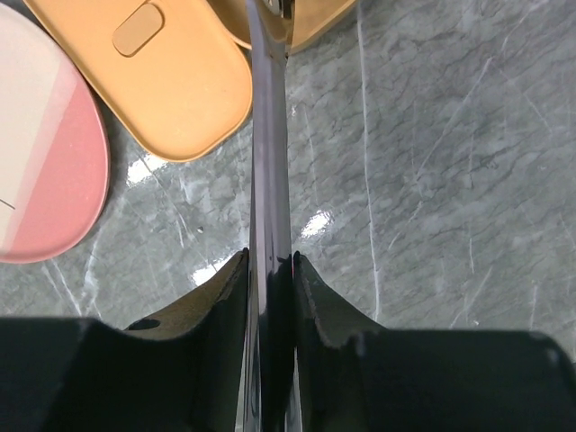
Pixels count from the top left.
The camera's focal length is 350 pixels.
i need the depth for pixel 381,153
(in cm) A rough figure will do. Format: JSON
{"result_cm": 26}

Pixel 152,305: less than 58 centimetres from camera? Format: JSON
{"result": true}

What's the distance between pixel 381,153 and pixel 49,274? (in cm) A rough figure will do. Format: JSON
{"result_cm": 31}

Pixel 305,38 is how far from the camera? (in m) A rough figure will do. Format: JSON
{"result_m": 0.21}

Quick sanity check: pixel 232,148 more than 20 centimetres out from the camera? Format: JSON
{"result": true}

